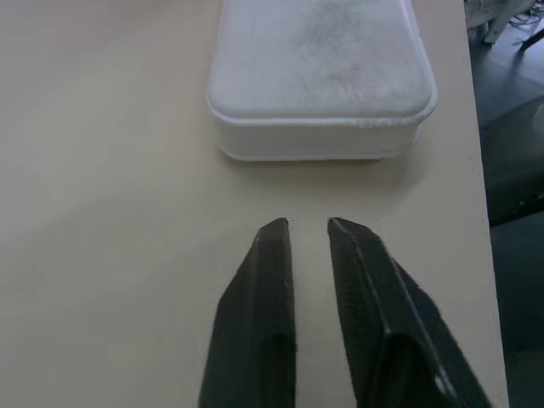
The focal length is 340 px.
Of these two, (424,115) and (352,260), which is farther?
(424,115)

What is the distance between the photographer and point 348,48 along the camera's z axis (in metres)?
0.123

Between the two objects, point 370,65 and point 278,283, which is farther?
point 370,65

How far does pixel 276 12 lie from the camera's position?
0.136 meters

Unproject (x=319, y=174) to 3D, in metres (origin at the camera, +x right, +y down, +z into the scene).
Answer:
(0.019, -0.013, 0.136)

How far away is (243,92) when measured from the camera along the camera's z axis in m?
0.117

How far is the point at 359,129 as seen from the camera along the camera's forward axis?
115 mm

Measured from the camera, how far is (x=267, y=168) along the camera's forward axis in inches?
5.45

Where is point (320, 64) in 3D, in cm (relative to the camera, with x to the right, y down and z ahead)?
(1.7, -5.1, 12.0)

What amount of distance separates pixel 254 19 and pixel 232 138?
0.053 metres

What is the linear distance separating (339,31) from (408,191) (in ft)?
0.221

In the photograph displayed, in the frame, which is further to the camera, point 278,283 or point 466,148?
point 466,148

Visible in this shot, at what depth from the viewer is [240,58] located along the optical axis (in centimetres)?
12.4

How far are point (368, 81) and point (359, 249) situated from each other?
0.069 m

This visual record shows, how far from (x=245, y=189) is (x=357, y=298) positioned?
0.075m

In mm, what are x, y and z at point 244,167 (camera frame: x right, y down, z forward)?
(-11, -16, 139)

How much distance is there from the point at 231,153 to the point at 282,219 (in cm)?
4.7

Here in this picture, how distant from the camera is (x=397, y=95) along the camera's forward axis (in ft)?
0.366

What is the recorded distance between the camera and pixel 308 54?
0.403 ft

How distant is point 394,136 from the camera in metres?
0.117

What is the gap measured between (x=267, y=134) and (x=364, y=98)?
3.5cm
